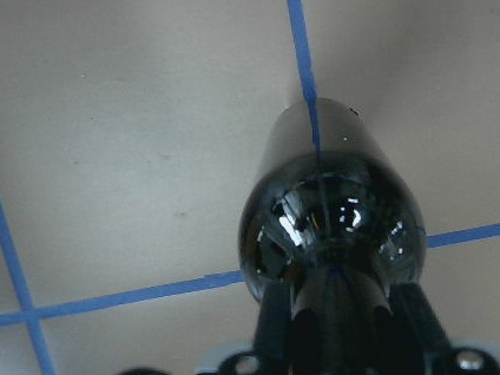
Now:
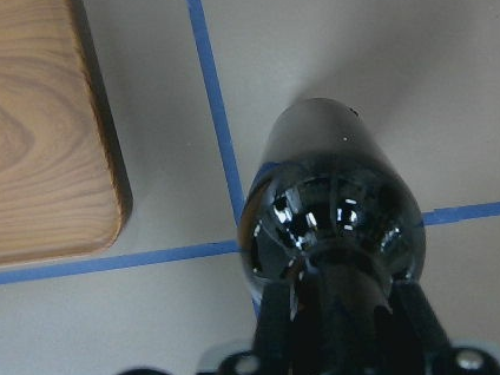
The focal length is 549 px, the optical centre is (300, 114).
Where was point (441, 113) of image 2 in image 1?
[203, 190]
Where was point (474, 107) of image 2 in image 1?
[233, 184]
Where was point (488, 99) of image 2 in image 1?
[245, 177]
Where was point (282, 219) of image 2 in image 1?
moved
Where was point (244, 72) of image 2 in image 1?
[13, 155]
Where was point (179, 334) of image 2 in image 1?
out of view
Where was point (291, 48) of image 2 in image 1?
[57, 133]
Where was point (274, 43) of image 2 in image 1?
[40, 128]
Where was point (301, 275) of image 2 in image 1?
moved
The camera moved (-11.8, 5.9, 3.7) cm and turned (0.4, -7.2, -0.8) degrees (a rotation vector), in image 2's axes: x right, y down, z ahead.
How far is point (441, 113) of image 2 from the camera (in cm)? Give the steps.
Same point in image 1: (203, 190)
Lens distortion: small
Corrected for the turn = (203, 190) rotated by (-0.4, 7.2, 0.8) degrees = (272, 192)
Shift in x = 272 − 441 = -169 px
Pixels from centre = 272 − 300 = -28 px
Depth = (focal length × move right − pixels from centre × move ahead) ÷ shift = (549 × (-11.8) − (-28) × 3.7) ÷ (-169) = (-6478.2 − (-103.6)) ÷ (-169) = -6374.6 ÷ (-169) = 37.7 cm
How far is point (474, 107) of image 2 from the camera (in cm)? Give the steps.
Same point in image 1: (233, 184)
Lens distortion: small
Corrected for the turn = (233, 184) rotated by (-0.4, 7.2, 0.8) degrees = (301, 187)
Shift in x = 301 − 474 = -173 px
Pixels from centre = 301 − 300 = 1 px
Depth = (focal length × move right − pixels from centre × move ahead) ÷ shift = (549 × (-11.8) − 1 × 3.7) ÷ (-173) = (-6478.2 − 3.7) ÷ (-173) = -6481.9 ÷ (-173) = 37.5 cm
